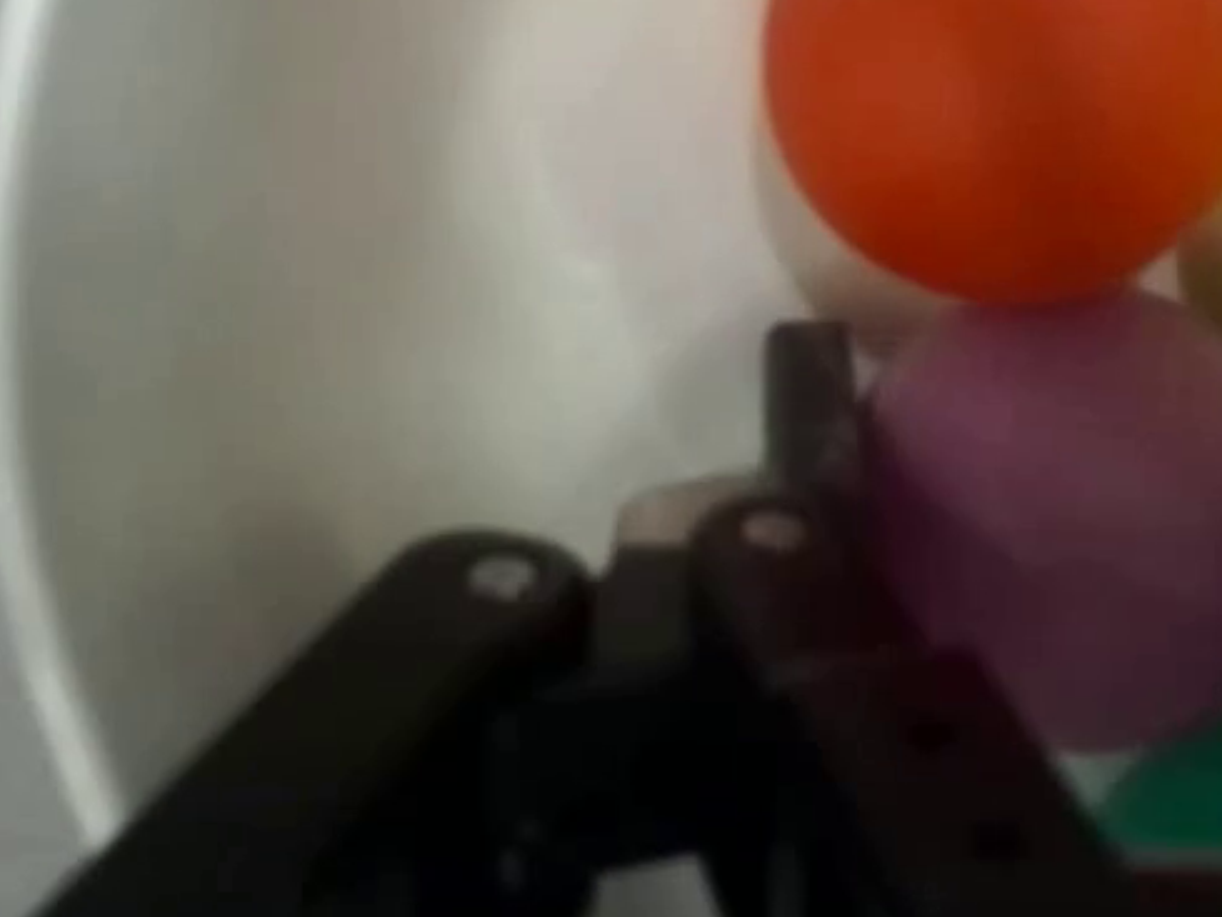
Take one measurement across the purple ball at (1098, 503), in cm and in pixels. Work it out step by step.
Actual span: about 3.5 cm
Opposite edges: (1076, 305), (1127, 750)
Apparent span = sqrt((1127 - 1076)^2 + (750 - 305)^2) = 448 px
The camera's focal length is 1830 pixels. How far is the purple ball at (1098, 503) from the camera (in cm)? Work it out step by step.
Depth = focal length * actual span / apparent span = 1830 * 3.5 / 448 = 14.3 cm
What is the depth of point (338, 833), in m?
0.096
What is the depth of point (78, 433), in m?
0.126
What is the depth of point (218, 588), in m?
0.139
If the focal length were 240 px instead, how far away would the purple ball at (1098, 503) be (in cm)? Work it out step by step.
Depth = focal length * actual span / apparent span = 240 * 3.5 / 448 = 1.9 cm
